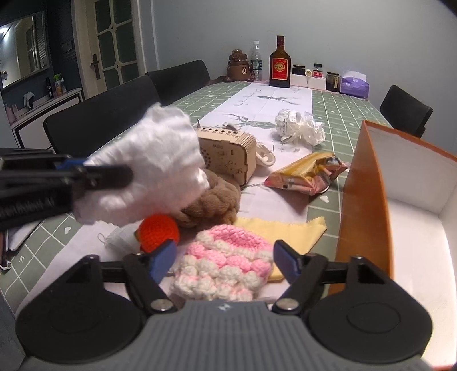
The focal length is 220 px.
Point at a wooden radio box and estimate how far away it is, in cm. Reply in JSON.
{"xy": [227, 151], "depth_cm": 29.2}
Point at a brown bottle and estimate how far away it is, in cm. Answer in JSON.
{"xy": [280, 59], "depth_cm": 79.9}
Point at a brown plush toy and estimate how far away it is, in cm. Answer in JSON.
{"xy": [218, 206], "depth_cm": 23.1}
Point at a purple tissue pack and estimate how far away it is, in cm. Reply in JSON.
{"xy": [353, 86], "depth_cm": 80.1}
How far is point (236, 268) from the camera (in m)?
0.170
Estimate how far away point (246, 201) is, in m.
0.298
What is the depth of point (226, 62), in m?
1.041
